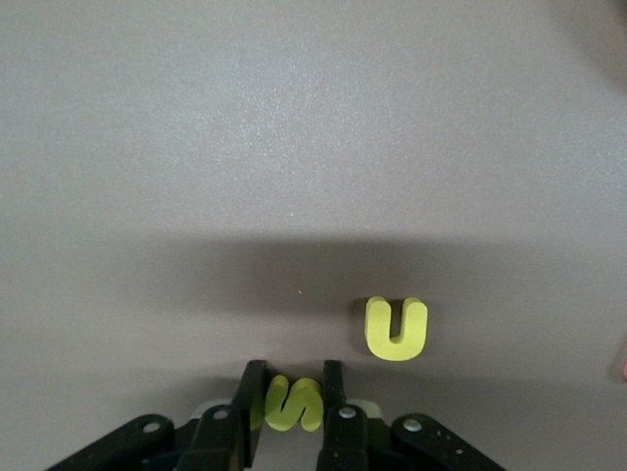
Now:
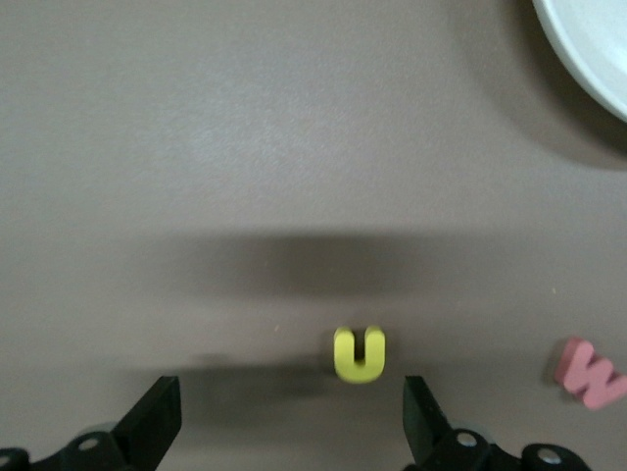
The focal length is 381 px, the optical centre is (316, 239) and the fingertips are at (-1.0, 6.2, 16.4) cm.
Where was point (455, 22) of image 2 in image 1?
out of view
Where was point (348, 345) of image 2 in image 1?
[383, 317]
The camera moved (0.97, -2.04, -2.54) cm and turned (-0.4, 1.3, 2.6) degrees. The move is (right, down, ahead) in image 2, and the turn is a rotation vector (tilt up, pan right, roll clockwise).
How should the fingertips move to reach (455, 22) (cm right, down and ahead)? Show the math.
Match in image 1: out of view, so can't triangulate
Depth ≈ 16.8 cm
Right of the camera = (x − centre x) × depth / focal length = (455 − 316) × 16.8 / 381 = 6.1 cm
Down from the camera = (y − centre y) × depth / focal length = (22 − 239) × 16.8 / 381 = -9.6 cm
Offset = (right, down, depth) − fingertips = (6.1, -9.6, 16.8) − (-1.0, 6.2, 16.4) = (7.1, -15.8, 0.4) cm
If I closed now, would that point be between the fingertips? no
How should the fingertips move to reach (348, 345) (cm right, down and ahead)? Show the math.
Match in image 1: (383, 317)
Lens distortion: small
With the camera's turn undone = (383, 317) rotated by (0.4, -1.3, -2.6) degrees = (377, 311)
Parallax in y = 311 − 345 = -34 px
Pixels from centre = 311 − 239 = 72 px
Depth = (focal length × move down − pixels from centre × move ahead) / parallax = (381 × (-2.04) − 72 × (-2.54)) / (-34) = (-777.24 − (-182.88)) / (-34) = -594.36 / (-34) = 17.5 cm
Right of the camera = (x − centre x) × depth / focal length = (348 − 316) × 17.5 / 381 = 1.5 cm
Down from the camera = (y − centre y) × depth / focal length = (345 − 239) × 17.5 / 381 = 4.9 cm
Offset = (right, down, depth) − fingertips = (1.5, 4.9, 17.5) − (-1.0, 6.2, 16.4) = (2.5, -1.3, 1.1) cm
If I closed now, would that point be between the fingertips? maybe
